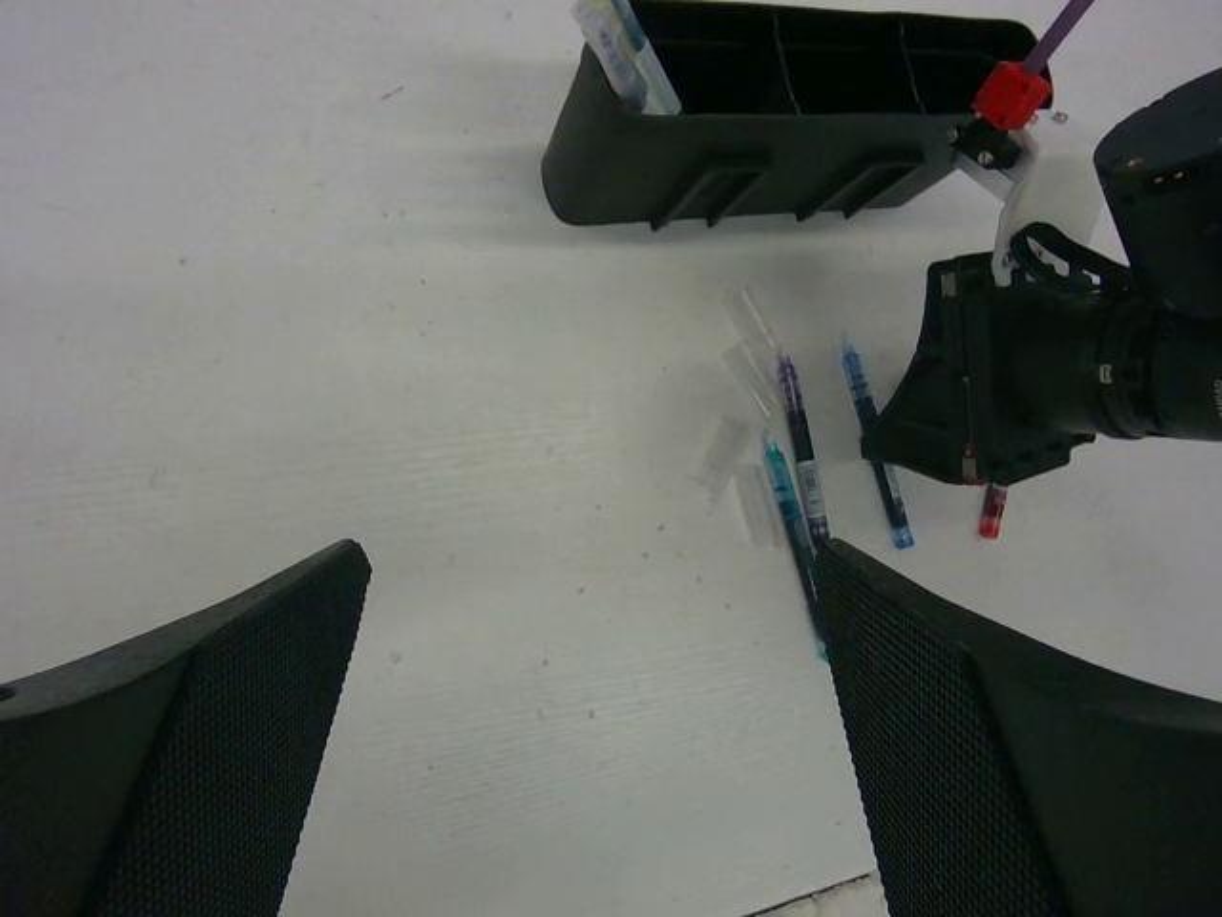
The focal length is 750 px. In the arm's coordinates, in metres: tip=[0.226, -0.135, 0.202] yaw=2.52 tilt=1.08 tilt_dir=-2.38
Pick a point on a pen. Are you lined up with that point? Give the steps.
Pen: pixel (860, 386)
Going straight down, the gripper lands at: (457, 605)
Gap right in the image ≈ 0.214 m
Gap up in the image ≈ 0.120 m
Image right, in the arm's axes = (cos(yaw), sin(yaw)) = (cos(2.52), sin(2.52)) = (-0.813, 0.582)
Image up, in the arm's axes = (-sin(yaw), cos(yaw)) = (-0.582, -0.813)
Move = gap right · image right + gap up · image up = 0.214 · (-0.813, 0.582) + 0.120 · (-0.582, -0.813) = (-0.244, 0.027) m
Target = tip + move = (0.226, -0.135) + (-0.244, 0.027) = (-0.018, -0.108) m
Distance to move = √((-0.244)² + 0.027²) = 0.245 m
Lined up (within 0.02 m)? 0.245 ≥ 0.02, so no
